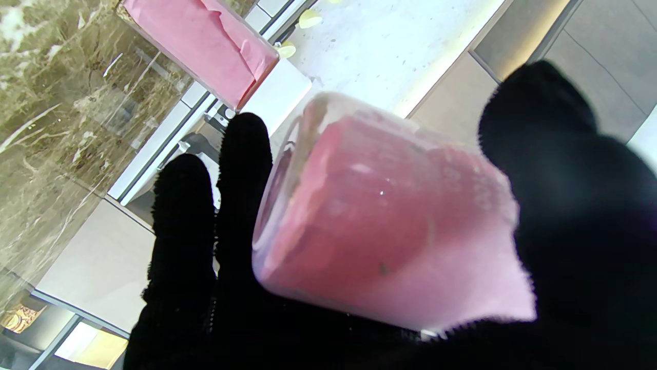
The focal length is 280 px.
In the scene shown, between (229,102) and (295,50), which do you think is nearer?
(229,102)

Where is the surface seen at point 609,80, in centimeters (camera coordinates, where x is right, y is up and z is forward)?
(69.6, 24.7, 65.7)

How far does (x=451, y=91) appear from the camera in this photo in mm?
609

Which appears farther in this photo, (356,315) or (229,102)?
(229,102)

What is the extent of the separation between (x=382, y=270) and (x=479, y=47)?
2.327ft

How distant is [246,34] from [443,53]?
54.2 cm

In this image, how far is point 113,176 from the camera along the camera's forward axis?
0.452 metres

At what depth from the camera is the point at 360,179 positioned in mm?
76

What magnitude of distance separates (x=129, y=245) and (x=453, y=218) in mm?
679

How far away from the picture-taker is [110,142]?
346mm

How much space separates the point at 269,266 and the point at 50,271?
2.414ft

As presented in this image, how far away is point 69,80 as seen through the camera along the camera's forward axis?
20.3 centimetres

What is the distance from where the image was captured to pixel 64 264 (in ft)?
1.870

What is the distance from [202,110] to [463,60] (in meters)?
0.562

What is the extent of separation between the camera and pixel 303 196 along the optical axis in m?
0.077

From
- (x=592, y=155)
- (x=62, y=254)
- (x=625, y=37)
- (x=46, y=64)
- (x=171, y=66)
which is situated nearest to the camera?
(x=592, y=155)

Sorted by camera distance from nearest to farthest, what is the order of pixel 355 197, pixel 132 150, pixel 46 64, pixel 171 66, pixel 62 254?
pixel 355 197 → pixel 46 64 → pixel 171 66 → pixel 132 150 → pixel 62 254

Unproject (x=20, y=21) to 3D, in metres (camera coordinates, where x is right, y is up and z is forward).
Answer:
(-0.153, 0.083, 0.139)

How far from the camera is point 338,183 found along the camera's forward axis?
7.5 cm

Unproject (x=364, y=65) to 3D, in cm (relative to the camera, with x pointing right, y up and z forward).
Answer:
(9.6, 25.0, 59.1)

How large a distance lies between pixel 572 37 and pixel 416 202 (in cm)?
86.1

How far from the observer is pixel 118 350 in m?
0.630

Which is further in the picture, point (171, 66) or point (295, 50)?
point (295, 50)
